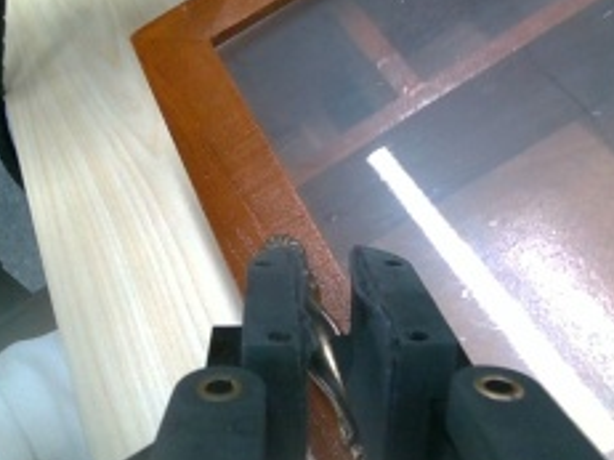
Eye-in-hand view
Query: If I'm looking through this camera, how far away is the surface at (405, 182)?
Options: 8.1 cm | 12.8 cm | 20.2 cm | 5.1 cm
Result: 20.2 cm
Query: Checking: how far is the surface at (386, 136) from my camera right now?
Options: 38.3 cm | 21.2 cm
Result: 21.2 cm
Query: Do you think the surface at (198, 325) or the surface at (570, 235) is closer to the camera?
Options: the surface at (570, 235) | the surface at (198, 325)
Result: the surface at (570, 235)
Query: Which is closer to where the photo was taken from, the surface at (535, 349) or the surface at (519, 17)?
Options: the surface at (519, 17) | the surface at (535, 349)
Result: the surface at (535, 349)
